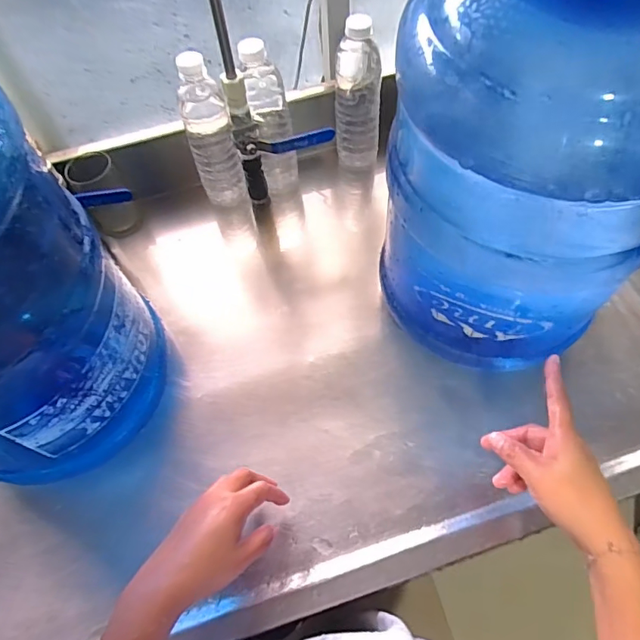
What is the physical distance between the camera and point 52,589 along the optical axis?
51.1cm

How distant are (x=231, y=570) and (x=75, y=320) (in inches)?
9.57

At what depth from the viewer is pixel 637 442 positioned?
0.556 metres

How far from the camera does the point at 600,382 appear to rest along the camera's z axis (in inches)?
22.84

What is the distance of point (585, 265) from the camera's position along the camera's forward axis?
0.411 m

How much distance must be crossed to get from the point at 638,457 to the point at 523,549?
2.767 feet

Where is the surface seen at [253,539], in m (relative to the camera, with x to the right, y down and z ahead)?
(-0.059, 0.193, 0.436)

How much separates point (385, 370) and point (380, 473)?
122mm

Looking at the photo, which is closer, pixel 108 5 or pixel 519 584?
pixel 108 5

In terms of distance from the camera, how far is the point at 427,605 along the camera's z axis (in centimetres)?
123.0

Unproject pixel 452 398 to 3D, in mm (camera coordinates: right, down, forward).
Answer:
(156, 92, 586)

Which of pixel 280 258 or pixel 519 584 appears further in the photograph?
pixel 519 584

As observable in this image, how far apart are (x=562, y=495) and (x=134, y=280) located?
0.680 metres

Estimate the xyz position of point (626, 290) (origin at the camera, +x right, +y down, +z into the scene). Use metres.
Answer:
(0.384, -0.038, 0.625)

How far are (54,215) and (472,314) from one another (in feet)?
1.210

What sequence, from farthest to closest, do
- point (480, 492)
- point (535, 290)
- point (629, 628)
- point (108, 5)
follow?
point (108, 5) > point (480, 492) > point (535, 290) > point (629, 628)

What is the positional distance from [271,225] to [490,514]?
523 mm

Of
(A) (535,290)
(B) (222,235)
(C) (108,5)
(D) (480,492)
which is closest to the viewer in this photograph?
(A) (535,290)

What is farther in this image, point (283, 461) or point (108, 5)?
point (108, 5)

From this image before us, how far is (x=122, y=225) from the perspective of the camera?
0.730m

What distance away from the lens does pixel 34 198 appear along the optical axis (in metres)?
0.344

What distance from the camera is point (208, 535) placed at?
41.2 cm

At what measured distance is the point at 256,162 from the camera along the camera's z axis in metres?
0.682
